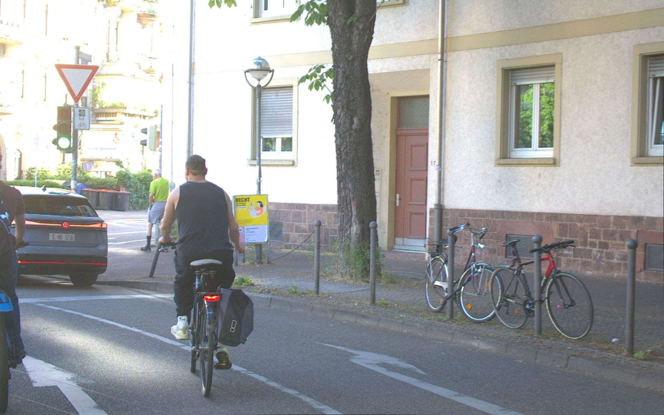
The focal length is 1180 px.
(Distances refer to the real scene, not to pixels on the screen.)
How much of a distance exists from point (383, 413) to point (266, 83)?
17.6 metres

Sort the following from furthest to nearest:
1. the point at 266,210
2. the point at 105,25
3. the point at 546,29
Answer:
the point at 105,25 → the point at 266,210 → the point at 546,29

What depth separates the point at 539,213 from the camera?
19615 millimetres

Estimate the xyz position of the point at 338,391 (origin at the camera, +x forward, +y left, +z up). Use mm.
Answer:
(9048, -69, -1427)

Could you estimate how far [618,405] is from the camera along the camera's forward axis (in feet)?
29.0

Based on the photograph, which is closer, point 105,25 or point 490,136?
point 490,136

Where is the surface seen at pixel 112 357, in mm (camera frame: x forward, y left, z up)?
(10610, 1941, -1371)

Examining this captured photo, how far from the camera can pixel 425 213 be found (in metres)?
22.9

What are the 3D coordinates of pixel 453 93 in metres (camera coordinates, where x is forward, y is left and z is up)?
(21.31, -2.23, 1.95)

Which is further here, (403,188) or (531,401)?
(403,188)

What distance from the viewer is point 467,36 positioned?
21105 mm

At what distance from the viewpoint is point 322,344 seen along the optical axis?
1196 centimetres

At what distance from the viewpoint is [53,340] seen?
11648 millimetres

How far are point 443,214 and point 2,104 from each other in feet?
149

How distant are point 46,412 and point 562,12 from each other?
13.4m

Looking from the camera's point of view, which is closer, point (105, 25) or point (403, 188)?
point (403, 188)

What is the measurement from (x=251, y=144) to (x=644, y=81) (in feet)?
32.8

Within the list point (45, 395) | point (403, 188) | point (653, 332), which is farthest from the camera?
point (403, 188)

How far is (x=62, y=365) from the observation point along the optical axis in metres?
10.1

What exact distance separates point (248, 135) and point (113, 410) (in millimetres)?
17643

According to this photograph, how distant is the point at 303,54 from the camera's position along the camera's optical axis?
24400 millimetres

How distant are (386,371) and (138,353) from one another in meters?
2.33

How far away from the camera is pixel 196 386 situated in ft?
30.0
